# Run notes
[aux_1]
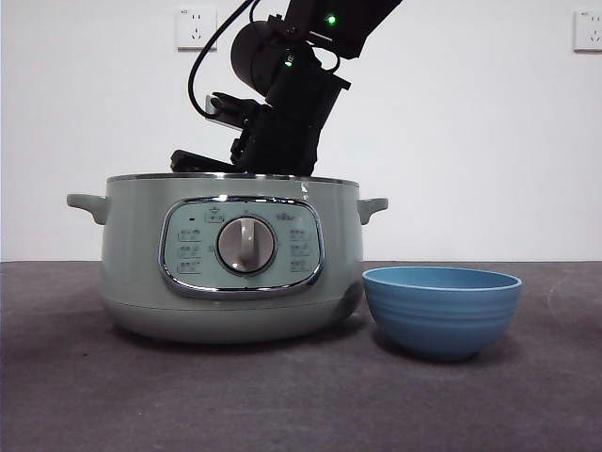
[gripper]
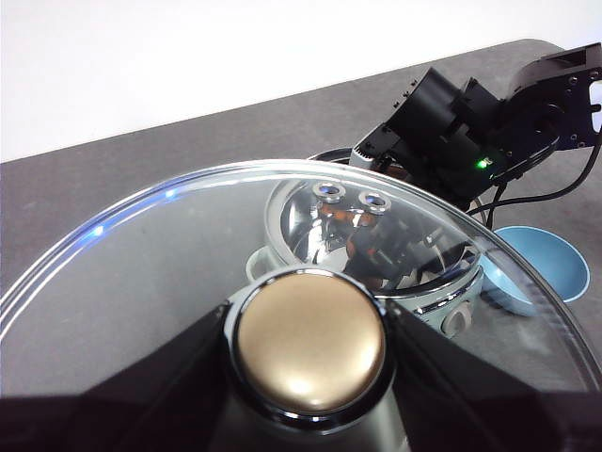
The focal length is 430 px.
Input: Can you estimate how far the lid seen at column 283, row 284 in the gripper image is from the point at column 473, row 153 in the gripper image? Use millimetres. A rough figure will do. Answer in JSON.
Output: {"result_mm": 281}
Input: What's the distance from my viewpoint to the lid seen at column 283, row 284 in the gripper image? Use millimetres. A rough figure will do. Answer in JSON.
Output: {"result_mm": 115}
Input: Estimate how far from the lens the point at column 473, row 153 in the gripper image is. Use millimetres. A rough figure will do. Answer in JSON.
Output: {"result_mm": 347}
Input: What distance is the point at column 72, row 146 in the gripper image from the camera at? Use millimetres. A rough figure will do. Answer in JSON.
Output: {"result_mm": 808}
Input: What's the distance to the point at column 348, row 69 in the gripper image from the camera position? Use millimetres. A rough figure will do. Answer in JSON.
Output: {"result_mm": 948}
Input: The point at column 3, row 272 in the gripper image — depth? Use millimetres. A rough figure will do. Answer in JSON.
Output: {"result_mm": 599}
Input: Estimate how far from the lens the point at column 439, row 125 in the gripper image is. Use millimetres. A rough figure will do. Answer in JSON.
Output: {"result_mm": 343}
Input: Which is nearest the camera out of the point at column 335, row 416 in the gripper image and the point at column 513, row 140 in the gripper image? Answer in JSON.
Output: {"result": "point at column 335, row 416 in the gripper image"}
